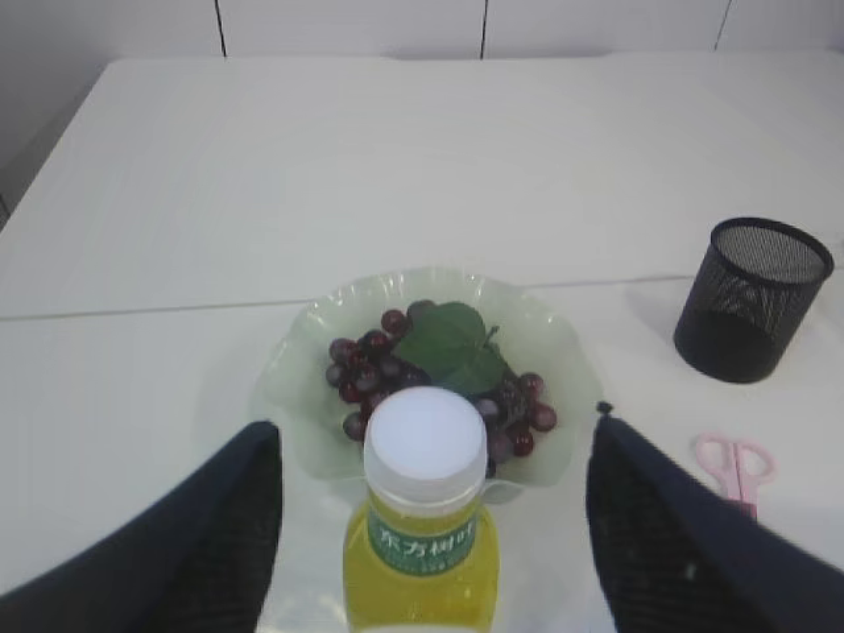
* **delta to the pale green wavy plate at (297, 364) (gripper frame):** 9.3 cm left, 13.6 cm down and 30.6 cm forward
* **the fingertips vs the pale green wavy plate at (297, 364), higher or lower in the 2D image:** lower
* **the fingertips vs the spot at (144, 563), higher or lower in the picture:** higher
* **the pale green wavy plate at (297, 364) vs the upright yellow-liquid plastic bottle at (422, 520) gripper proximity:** upright yellow-liquid plastic bottle
